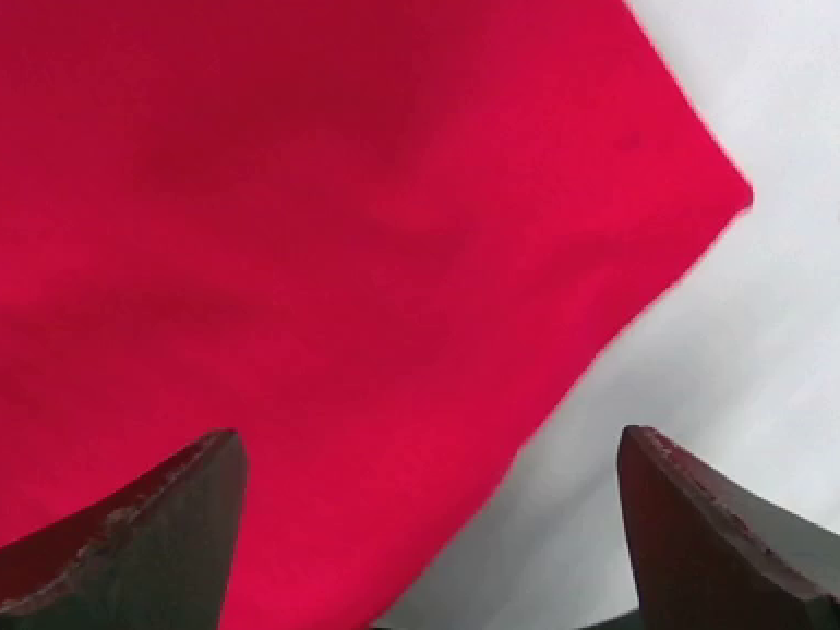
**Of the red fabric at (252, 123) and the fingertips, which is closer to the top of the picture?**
the red fabric at (252, 123)

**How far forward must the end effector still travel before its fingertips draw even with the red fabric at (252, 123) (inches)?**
approximately 3 in

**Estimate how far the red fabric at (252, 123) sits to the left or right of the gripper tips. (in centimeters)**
left: 4 cm

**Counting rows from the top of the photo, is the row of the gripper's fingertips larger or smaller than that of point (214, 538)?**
smaller

